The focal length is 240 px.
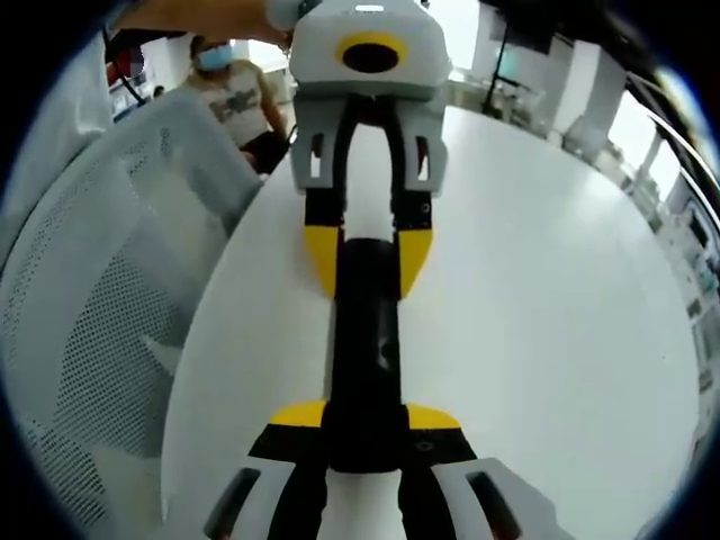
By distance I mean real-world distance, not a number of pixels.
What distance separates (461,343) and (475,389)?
0.032m

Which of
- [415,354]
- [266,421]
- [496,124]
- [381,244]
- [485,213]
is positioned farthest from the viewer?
[496,124]

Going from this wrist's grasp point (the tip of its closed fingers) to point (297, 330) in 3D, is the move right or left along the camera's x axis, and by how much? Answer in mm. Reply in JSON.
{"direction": "left", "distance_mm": 53}

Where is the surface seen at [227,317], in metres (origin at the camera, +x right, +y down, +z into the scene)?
(-0.095, 0.021, 0.147)

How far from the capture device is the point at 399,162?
0.407ft

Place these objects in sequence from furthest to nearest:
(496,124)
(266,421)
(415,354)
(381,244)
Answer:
(496,124)
(381,244)
(415,354)
(266,421)

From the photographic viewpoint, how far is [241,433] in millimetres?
107

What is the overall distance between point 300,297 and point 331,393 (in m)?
0.069

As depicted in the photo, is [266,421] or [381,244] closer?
[266,421]

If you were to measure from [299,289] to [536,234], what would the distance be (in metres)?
0.245

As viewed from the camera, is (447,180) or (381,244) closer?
(381,244)

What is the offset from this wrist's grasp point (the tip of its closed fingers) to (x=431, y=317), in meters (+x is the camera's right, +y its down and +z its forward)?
(0.034, -0.035, 0.025)

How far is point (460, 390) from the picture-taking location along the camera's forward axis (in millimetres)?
127

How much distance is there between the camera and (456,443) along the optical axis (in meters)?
0.067

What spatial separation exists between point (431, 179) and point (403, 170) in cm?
1.7

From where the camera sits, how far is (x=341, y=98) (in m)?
0.104

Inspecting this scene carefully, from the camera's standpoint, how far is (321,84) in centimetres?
9.2

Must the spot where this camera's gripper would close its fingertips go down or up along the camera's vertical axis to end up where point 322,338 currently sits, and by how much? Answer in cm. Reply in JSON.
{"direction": "up", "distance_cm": 2.4}

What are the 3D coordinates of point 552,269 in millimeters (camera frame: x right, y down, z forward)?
(189, -18, 182)

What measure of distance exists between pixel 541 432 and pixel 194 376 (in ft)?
0.791

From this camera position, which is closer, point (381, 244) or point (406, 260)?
point (406, 260)

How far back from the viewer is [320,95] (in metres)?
0.100

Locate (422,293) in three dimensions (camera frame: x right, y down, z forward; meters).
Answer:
(0.041, 0.004, 0.163)

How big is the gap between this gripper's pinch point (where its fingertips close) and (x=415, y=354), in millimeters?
28

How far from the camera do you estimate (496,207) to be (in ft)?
0.735

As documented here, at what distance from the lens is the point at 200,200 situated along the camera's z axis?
0.626 feet
